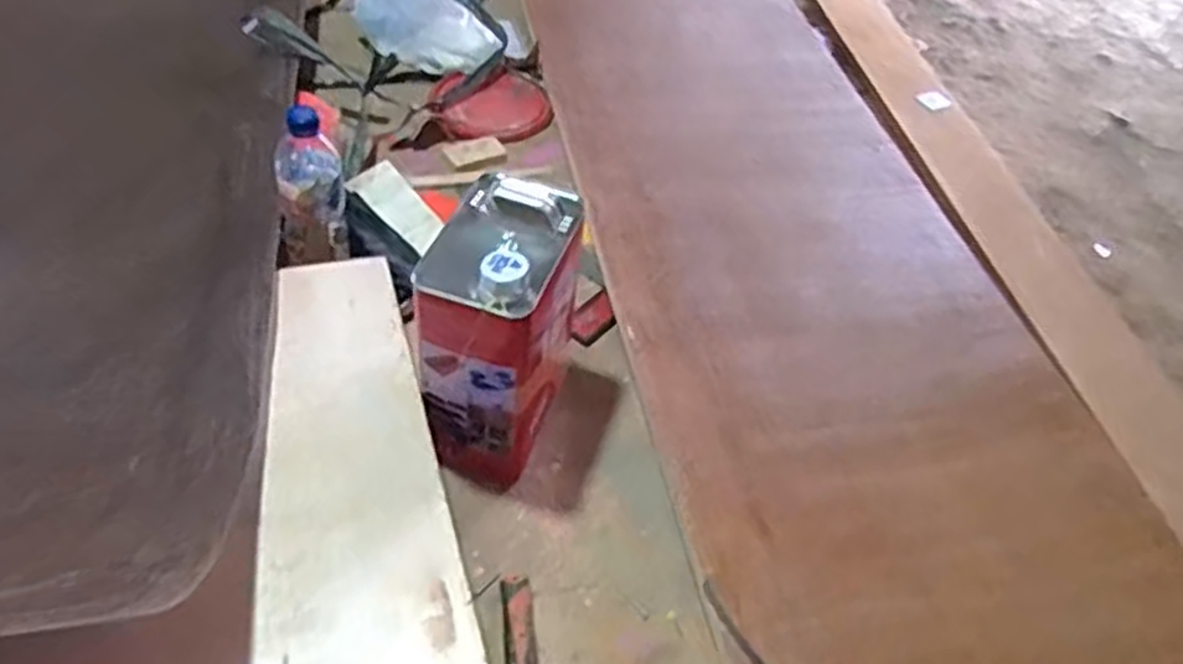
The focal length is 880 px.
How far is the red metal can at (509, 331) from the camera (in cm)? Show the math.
Endpoints: (513, 175), (477, 482)
Real size ≈ 28.3 cm
Size in pixels = √((513 - 477)² + (482 - 175)²) = 309 px
Distance from the camera = focal length · real size / size in pixels = 880 · 28.3 / 309 = 80.6 cm
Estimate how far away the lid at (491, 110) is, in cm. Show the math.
Endpoints: (434, 116), (552, 106)
Real size ≈ 17.0 cm
Size in pixels = √((552 - 434)² + (116 - 106)²) = 118 px
Distance from the camera = focal length · real size / size in pixels = 880 · 17.0 / 118 = 126.8 cm
